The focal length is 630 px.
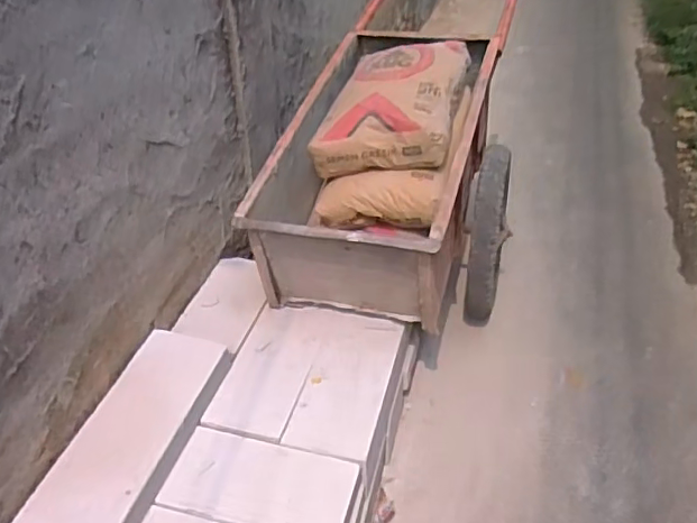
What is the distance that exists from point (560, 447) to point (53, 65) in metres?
1.479

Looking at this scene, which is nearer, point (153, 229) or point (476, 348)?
point (153, 229)

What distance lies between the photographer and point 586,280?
220.5cm

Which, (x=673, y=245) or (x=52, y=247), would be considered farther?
(x=673, y=245)

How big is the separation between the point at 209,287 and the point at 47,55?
83.4 centimetres

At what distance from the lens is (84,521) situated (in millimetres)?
1178

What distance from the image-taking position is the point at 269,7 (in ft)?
6.064

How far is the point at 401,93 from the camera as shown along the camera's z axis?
164.8 centimetres

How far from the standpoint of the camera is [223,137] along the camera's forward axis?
1.747m

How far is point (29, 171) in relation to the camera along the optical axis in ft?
3.527

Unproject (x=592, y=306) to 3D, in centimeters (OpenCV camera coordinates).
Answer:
(82.5, 15.4, 214.9)

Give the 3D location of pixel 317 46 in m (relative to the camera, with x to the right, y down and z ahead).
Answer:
(-0.114, -0.782, 2.310)

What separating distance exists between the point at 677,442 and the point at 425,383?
0.690 metres

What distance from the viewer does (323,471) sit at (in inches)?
52.94

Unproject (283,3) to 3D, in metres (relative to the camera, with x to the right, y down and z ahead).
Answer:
(-0.201, -0.797, 1.963)

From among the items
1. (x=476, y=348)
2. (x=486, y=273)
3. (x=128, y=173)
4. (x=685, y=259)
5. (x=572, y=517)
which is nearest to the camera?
(x=128, y=173)

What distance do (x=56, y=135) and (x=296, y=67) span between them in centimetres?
119.4

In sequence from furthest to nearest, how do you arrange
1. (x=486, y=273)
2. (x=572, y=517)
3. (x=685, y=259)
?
(x=685, y=259) → (x=486, y=273) → (x=572, y=517)

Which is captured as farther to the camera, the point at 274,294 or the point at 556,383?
the point at 556,383

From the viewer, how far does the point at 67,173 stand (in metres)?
1.163

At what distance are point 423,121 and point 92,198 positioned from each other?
0.817m

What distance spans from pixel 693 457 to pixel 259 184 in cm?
134.0

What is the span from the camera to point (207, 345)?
1.530m
